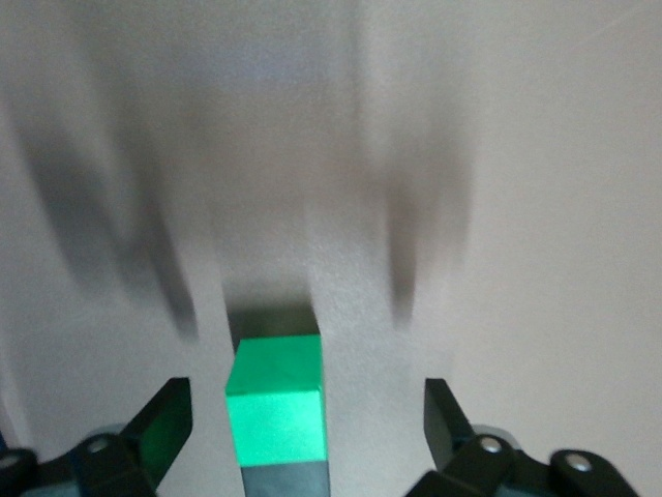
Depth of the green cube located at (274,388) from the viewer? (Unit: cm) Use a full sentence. The distance from the camera to the green cube located at (274,388) is 12.7 centimeters.
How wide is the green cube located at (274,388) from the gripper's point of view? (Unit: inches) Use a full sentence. A gripper closing on the green cube located at (274,388) needs an opening of about 1.2 inches.
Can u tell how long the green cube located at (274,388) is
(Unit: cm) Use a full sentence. Physically, the green cube located at (274,388) is about 4.6 centimeters in length.
